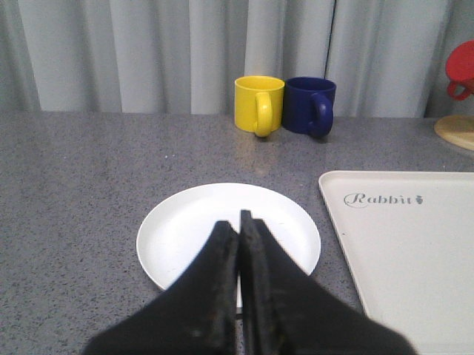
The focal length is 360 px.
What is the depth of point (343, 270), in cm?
35.7
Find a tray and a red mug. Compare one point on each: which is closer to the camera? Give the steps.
Tray: pixel (404, 225), depth ≈ 41.4 cm
Red mug: pixel (460, 64), depth ≈ 55.1 cm
Compare the depths: 41.4 < 55.1
Closer to the camera: tray
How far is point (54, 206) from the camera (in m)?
0.442
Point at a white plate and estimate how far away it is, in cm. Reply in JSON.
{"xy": [175, 231], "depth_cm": 40.4}
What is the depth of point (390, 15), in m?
0.640
